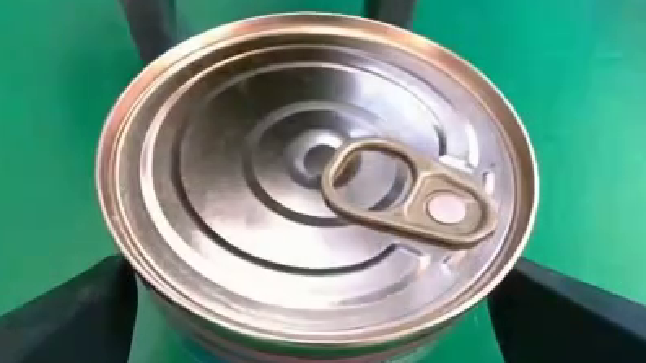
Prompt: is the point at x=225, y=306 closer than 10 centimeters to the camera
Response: Yes.

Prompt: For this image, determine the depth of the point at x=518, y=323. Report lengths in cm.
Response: From the lens, the point at x=518, y=323 is about 9.8 centimeters away.

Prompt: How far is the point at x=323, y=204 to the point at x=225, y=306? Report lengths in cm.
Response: The estimated distance from the point at x=225, y=306 to the point at x=323, y=204 is 2.5 centimeters.

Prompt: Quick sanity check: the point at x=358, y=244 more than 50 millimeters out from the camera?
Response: Yes.

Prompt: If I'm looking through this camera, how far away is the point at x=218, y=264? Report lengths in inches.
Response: Looking through the camera, the point at x=218, y=264 is about 3.4 inches away.

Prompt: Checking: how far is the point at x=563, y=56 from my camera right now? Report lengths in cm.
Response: The distance between the lens and the point at x=563, y=56 is 19.9 centimeters.

